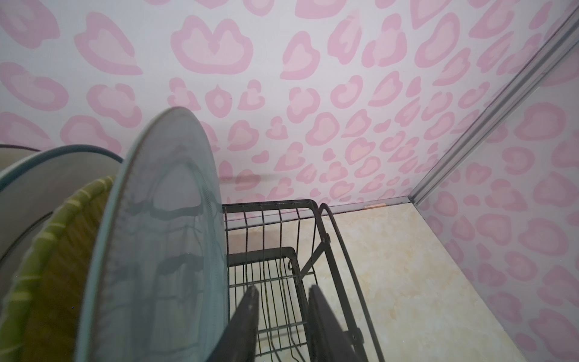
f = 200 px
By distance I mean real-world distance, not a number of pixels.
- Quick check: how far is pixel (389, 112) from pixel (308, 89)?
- 7.4 inches
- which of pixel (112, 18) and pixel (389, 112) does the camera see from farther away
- pixel (389, 112)
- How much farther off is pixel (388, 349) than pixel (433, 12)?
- 3.7 inches
